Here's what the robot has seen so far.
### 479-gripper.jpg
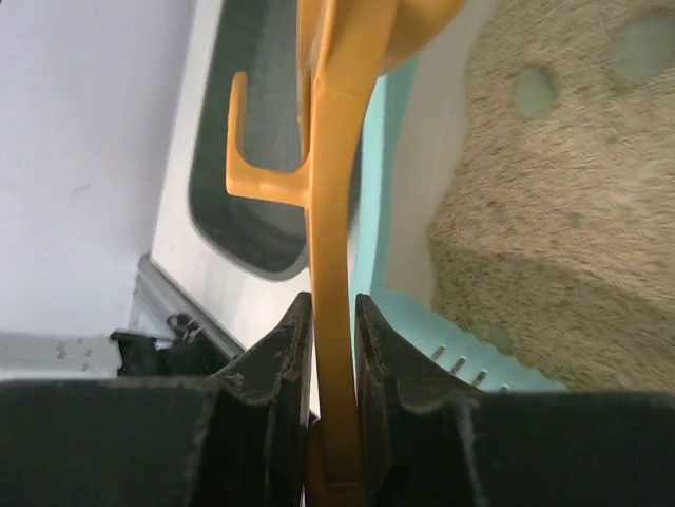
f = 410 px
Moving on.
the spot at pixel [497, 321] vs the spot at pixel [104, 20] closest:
the spot at pixel [497, 321]
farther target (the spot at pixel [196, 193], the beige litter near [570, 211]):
the spot at pixel [196, 193]
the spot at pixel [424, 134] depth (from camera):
278 mm
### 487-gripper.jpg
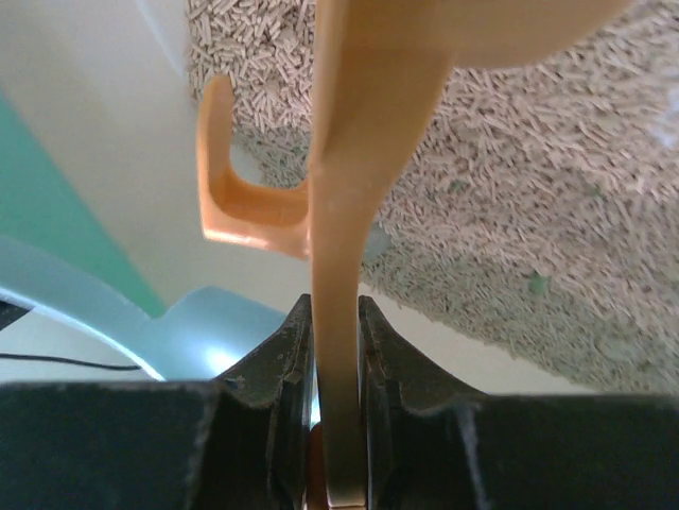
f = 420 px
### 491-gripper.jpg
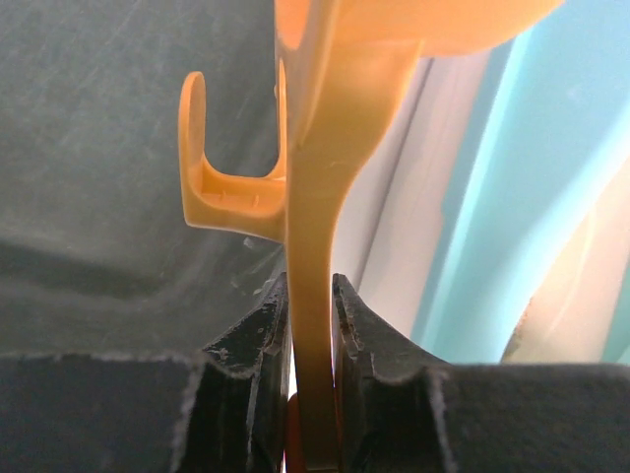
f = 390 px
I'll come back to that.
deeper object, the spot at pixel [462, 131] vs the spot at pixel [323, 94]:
the spot at pixel [462, 131]
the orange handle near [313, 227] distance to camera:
85 mm
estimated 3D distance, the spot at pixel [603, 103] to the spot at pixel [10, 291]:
308 mm
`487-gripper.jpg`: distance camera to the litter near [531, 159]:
142 mm
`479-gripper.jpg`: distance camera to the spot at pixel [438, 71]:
268 mm
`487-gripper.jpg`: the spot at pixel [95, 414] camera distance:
32 mm
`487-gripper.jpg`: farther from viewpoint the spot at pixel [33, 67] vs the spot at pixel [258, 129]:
the spot at pixel [258, 129]
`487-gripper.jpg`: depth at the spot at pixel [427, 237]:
182 mm
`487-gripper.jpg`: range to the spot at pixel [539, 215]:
157 mm
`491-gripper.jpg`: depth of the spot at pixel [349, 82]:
68 mm
